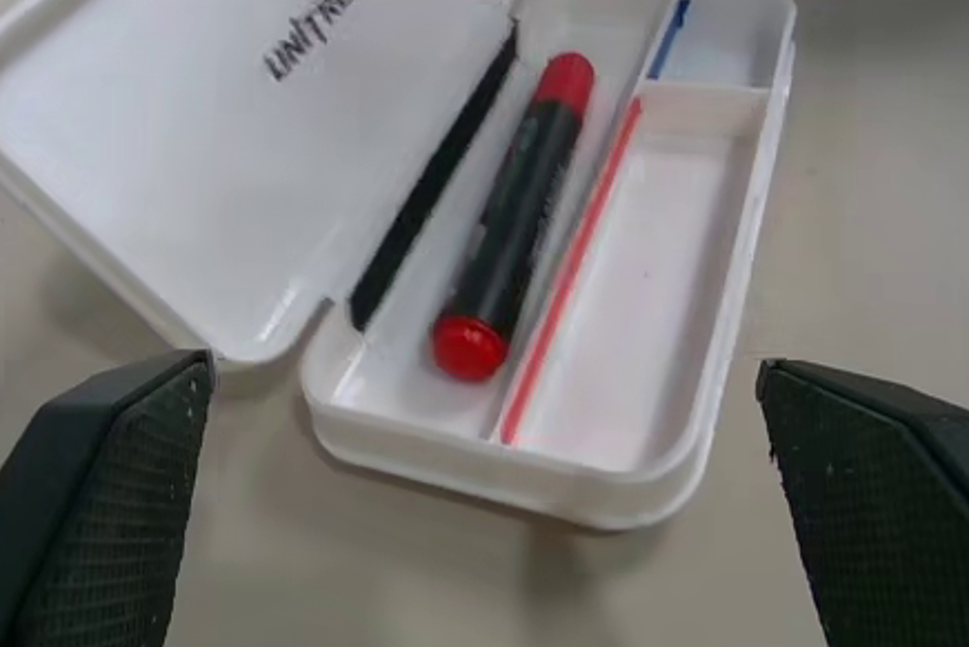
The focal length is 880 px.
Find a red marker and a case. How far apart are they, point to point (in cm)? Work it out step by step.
Red marker: at (478, 323), depth ≈ 19.8 cm
Case: at (256, 107), depth ≈ 21.0 cm
Difference in the image plane ≈ 7.4 cm
Depth difference = 21.0 - 19.8 = 1.2 cm
Straight-line distance = √(difference in the image plane² + depth difference²) = √(7.4² + 1.2²) = 7.5 cm
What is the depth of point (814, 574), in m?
0.09
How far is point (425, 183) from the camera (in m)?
0.24
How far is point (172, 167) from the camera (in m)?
0.19
